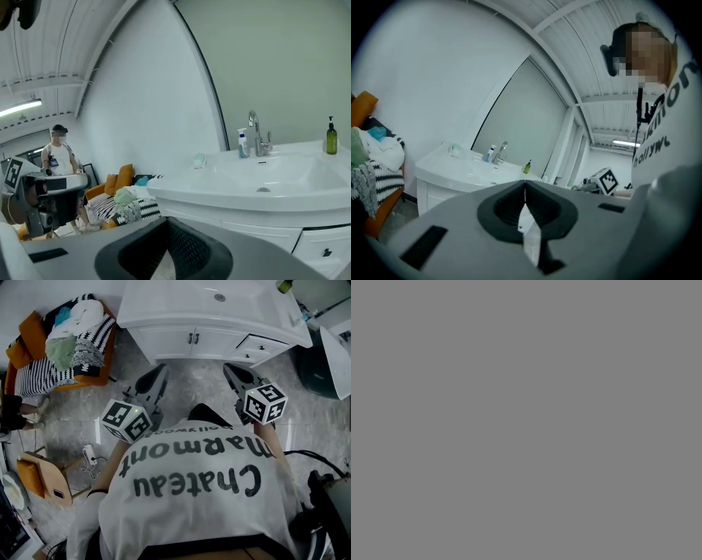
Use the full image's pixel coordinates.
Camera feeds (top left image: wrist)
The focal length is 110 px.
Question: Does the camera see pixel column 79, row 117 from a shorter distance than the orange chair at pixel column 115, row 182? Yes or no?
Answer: no

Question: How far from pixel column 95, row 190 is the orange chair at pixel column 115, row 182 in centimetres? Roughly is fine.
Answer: 60 cm

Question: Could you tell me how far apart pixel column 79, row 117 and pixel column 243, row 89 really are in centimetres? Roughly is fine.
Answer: 420 cm

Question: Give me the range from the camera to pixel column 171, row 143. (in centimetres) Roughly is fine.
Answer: 101 cm

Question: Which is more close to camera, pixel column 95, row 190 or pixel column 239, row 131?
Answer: pixel column 239, row 131

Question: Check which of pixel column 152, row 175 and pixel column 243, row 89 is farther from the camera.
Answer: pixel column 152, row 175

